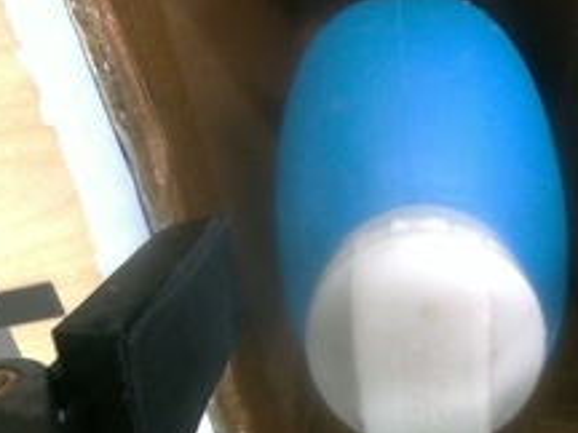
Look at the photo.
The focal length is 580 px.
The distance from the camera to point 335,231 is 91 mm.
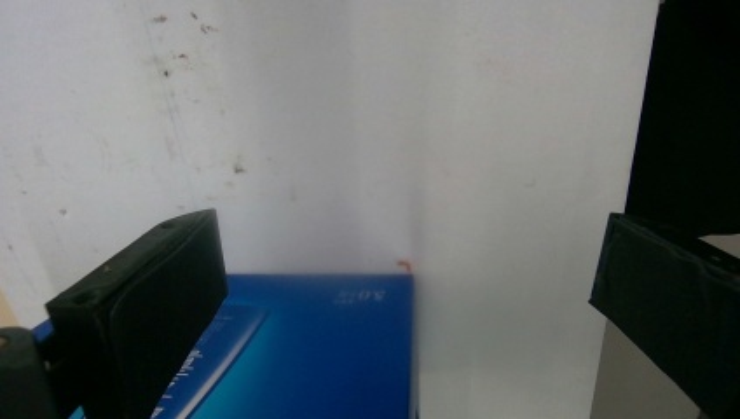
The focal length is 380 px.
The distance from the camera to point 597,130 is 229 mm.
